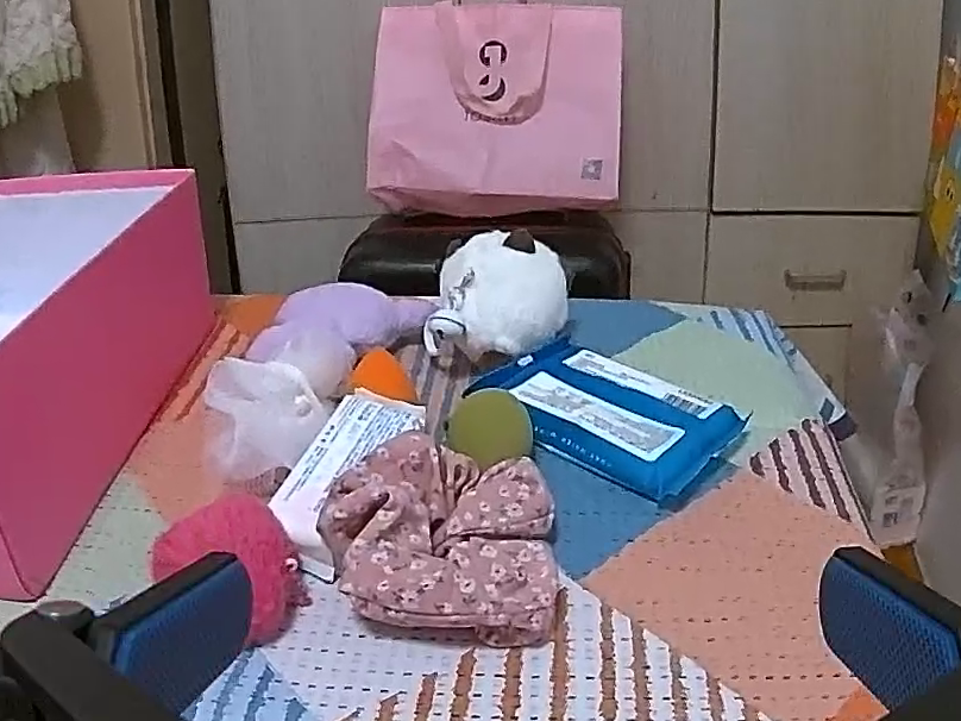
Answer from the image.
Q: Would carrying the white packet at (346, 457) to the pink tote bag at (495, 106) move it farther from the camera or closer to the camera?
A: Farther
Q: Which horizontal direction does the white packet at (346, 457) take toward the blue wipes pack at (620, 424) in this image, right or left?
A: Right
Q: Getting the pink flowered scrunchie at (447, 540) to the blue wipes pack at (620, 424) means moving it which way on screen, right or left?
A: Right
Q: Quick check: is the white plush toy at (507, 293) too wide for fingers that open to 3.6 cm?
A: Yes
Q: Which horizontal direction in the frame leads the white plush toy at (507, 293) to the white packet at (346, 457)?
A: Left
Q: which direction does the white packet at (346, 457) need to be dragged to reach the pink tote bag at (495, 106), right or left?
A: Right
